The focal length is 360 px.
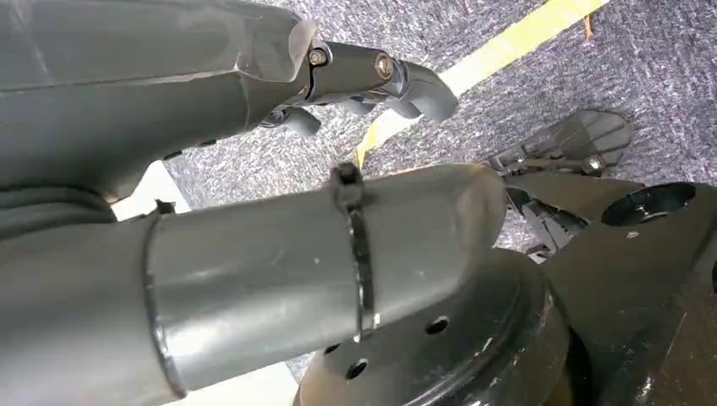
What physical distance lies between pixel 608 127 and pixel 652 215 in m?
0.35

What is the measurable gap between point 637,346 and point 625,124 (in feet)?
1.62

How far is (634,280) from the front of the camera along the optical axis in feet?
0.53

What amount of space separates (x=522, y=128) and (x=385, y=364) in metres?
0.55

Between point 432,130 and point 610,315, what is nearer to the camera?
point 610,315

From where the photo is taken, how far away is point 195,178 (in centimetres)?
102.6

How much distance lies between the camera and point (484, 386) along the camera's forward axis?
0.10 metres

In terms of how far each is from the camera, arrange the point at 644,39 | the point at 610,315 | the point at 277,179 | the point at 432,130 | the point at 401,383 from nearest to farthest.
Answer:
the point at 401,383 < the point at 610,315 < the point at 644,39 < the point at 432,130 < the point at 277,179

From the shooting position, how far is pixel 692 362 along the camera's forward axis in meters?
0.13

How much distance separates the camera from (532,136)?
576mm

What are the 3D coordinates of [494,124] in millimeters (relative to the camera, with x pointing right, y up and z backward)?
(216, 134, -603)

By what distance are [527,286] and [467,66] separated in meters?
0.54

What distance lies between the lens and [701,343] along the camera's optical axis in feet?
0.44

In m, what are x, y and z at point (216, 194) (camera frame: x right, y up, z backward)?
(-0.419, 0.028, -1.020)

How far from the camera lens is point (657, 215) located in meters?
0.23

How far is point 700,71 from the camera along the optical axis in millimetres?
459

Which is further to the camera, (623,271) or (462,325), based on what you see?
(623,271)

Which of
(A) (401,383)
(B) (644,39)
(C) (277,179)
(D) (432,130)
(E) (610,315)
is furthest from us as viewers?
(C) (277,179)

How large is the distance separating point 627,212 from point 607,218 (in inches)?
0.64

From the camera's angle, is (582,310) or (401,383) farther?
(582,310)

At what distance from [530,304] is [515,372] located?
0.082 ft

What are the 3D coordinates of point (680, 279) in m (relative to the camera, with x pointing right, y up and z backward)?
(0.133, -0.031, -0.151)

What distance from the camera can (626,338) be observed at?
0.442ft
